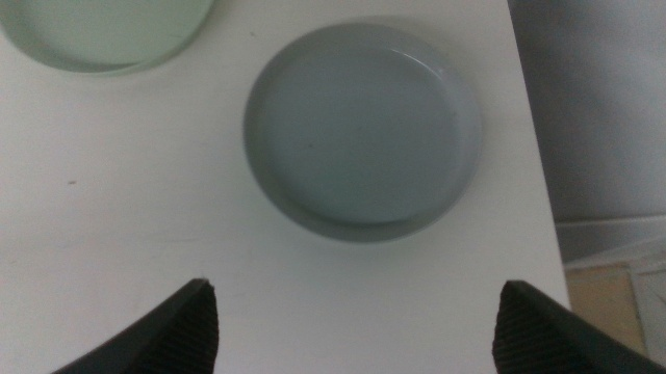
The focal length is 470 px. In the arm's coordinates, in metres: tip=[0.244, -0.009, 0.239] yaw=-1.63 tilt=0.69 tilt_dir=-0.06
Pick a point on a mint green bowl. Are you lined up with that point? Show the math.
Mint green bowl: pixel (104, 30)
Going straight down, the gripper lands at: (342, 337)
Gap right in the image ≈ -0.208 m
Gap up in the image ≈ 0.253 m
Image right, in the arm's axes = (cos(yaw), sin(yaw)) = (cos(-1.63), sin(-1.63)) = (-0.059, -0.998)
Image up, in the arm's axes = (-sin(yaw), cos(yaw)) = (0.998, -0.059)
Move = gap right · image right + gap up · image up = -0.208 · (-0.059, -0.998) + 0.253 · (0.998, -0.059) = (0.265, 0.193) m
Goal = tip + move = (0.244, -0.009) + (0.265, 0.193) = (0.509, 0.184) m
Length of the move = √(0.265² + 0.193²) = 0.328 m
Lined up (within 0.02 m)? 0.328 ≥ 0.02, so no
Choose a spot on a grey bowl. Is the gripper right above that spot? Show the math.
Grey bowl: pixel (363, 131)
Going straight down, the gripper lands at: (342, 337)
Gap right in the image ≈ 0.017 m
Gap up in the image ≈ 0.163 m
Image right, in the arm's axes = (cos(yaw), sin(yaw)) = (cos(-1.63), sin(-1.63)) = (-0.059, -0.998)
Image up, in the arm's axes = (-sin(yaw), cos(yaw)) = (0.998, -0.059)
Move = gap right · image right + gap up · image up = 0.017 · (-0.059, -0.998) + 0.163 · (0.998, -0.059) = (0.162, -0.027) m
Goal = tip + move = (0.244, -0.009) + (0.162, -0.027) = (0.406, -0.036) m
Length of the move = √(0.162² + (-0.027)²) = 0.164 m
Lined up (within 0.02 m)? 0.164 ≥ 0.02, so no
